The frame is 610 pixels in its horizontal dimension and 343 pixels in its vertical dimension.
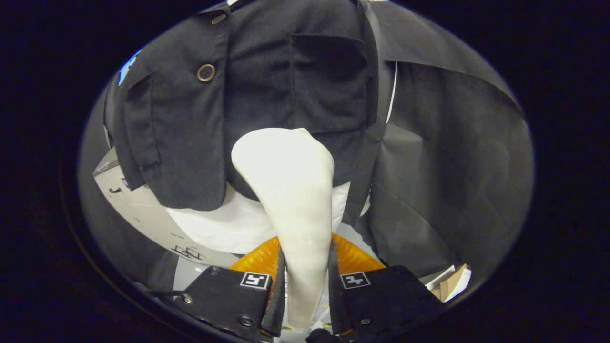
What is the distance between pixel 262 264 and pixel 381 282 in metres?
0.074

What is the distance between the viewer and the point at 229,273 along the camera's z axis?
0.207 ft

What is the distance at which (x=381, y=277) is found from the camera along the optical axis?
6.1 cm

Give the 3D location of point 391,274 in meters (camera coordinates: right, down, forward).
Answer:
(0.047, 0.063, 0.062)

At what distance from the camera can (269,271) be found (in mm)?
79

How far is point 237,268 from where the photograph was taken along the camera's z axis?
7.5 cm

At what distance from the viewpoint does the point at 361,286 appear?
0.186ft

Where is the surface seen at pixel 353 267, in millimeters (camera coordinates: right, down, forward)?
(29, 67, 82)

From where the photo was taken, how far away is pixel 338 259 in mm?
95

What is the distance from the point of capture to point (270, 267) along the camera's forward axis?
0.084m

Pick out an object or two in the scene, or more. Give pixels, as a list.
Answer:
- grey-white box [137,205]
- chest pocket [329,81]
- dark jacket [267,95]
- round metal button [205,72]
- white garment steamer [290,190]

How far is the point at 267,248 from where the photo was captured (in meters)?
0.107
